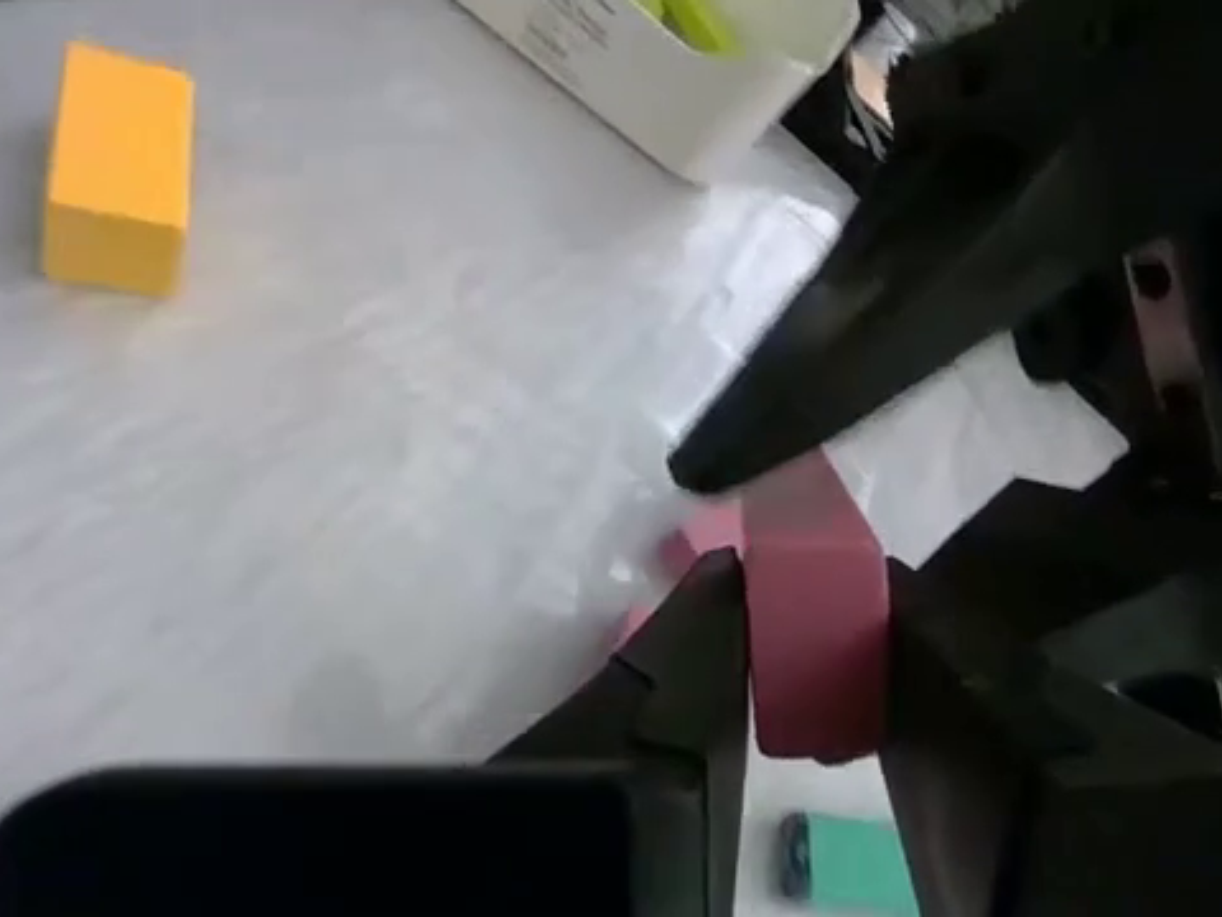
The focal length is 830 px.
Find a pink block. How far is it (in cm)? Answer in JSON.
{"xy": [815, 561], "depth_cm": 8.8}
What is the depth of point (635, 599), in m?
0.27
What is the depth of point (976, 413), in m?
0.46
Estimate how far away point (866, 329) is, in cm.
9.7
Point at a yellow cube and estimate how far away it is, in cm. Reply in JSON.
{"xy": [118, 156], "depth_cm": 21.3}
